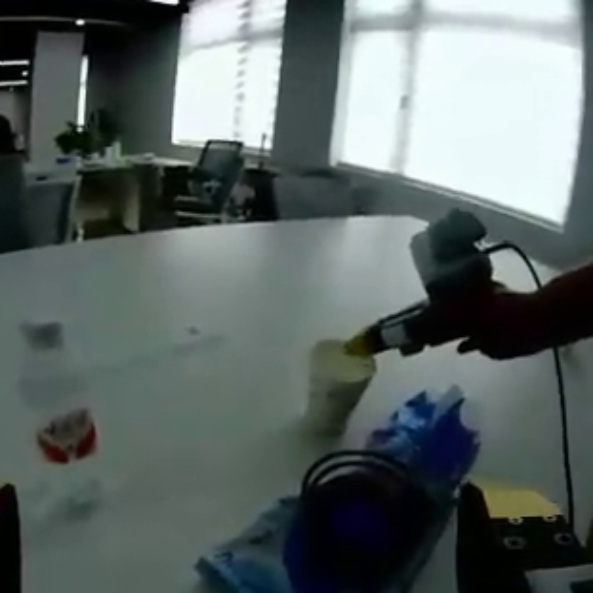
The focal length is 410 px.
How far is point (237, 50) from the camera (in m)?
3.472
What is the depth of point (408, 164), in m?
2.516
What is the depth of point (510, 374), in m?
0.533
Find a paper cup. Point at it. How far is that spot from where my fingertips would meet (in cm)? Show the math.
Where the fingertips would meet: pixel (254, 453), depth ≈ 12.4 cm
Paper cup: pixel (342, 376), depth ≈ 40.6 cm
Ahead = object depth - fingertip depth = 40.6 - 12.4 = 28.2 cm
Right of the fingertips ≈ 8.5 cm
Down from the fingertips ≈ 3.0 cm
Straight-line distance = √(ahead² + right² + down²) = √(28.2² + 8.5² + 3.0²) = 29.6 cm
